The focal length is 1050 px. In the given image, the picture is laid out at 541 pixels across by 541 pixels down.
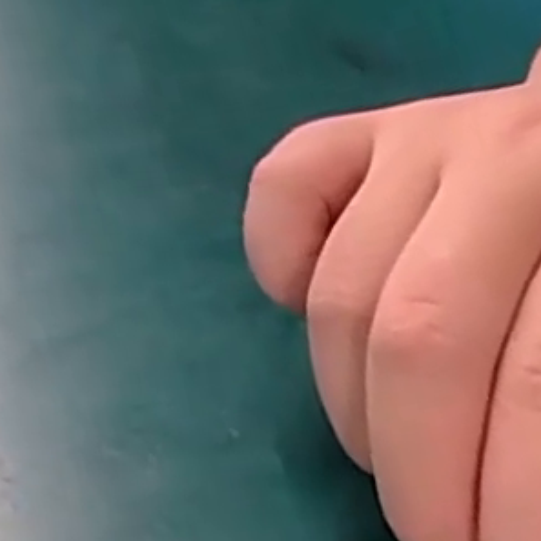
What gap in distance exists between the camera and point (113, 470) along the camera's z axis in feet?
0.650

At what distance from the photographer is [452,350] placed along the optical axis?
152 mm

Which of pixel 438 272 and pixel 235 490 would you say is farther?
pixel 235 490

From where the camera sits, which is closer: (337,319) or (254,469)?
(337,319)

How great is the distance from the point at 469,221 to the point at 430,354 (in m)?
0.023

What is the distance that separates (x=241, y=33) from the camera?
34.6 cm

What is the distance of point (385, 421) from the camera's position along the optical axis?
0.517ft

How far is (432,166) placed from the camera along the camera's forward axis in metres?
0.176

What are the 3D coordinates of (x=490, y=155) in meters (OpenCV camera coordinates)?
(0.036, -0.019, 0.171)

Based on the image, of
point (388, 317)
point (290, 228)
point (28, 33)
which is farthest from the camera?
point (28, 33)

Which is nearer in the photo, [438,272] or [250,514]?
[438,272]

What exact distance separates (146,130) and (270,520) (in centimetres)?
13.2

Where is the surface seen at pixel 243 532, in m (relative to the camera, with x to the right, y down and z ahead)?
(-0.005, 0.047, 0.193)

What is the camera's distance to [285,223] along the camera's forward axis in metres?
0.186

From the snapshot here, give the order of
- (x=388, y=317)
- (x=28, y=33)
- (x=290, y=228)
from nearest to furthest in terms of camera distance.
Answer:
(x=388, y=317) → (x=290, y=228) → (x=28, y=33)

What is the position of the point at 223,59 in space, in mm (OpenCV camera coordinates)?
(-15, -67, 330)

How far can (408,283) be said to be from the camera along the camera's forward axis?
0.158 meters

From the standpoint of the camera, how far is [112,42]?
1.067 ft

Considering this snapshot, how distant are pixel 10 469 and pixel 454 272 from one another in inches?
3.62

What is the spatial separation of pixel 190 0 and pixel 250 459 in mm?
201

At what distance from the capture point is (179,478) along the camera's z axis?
0.200 meters
